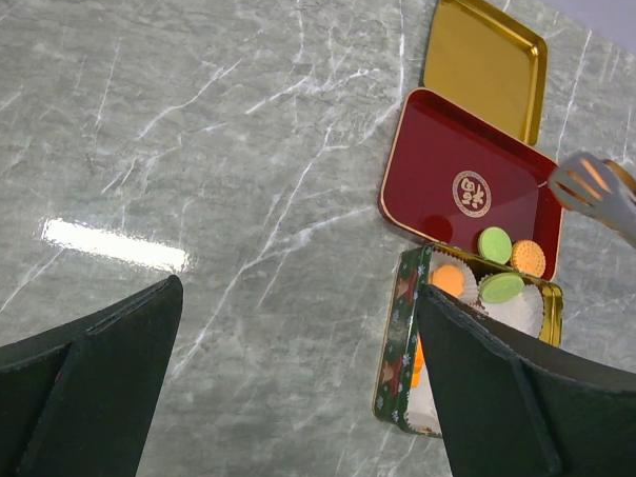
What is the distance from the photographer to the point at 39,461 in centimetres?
7.4

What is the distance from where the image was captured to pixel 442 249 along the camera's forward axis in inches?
16.08

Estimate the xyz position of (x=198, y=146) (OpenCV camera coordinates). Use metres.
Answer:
(-0.109, -0.083, 0.374)

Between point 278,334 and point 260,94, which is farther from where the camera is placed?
point 260,94

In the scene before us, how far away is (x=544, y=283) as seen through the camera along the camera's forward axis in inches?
16.97

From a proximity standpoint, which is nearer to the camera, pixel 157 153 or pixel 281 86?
pixel 157 153

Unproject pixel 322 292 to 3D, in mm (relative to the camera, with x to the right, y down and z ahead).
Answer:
(4, 51, 390)

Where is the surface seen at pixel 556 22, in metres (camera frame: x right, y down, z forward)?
(0.349, -0.316, 0.602)

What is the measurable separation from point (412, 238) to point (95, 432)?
1.245ft

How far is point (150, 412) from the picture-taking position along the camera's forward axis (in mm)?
122

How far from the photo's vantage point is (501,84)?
1.749 ft

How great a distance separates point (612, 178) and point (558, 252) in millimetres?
164

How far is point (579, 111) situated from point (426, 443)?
0.499 meters

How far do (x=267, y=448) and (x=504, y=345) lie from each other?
0.312 m

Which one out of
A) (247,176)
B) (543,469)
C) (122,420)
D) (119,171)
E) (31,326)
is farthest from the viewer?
(247,176)

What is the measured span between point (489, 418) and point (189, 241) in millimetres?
308

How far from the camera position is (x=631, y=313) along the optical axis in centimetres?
54.1

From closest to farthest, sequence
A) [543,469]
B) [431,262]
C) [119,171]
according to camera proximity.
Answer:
[543,469], [119,171], [431,262]

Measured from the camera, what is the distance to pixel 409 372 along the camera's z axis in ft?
1.167

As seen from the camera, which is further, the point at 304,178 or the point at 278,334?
the point at 304,178

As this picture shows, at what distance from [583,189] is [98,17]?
1.476ft

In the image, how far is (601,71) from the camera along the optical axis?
2.034 feet

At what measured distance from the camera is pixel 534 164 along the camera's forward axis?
512 millimetres
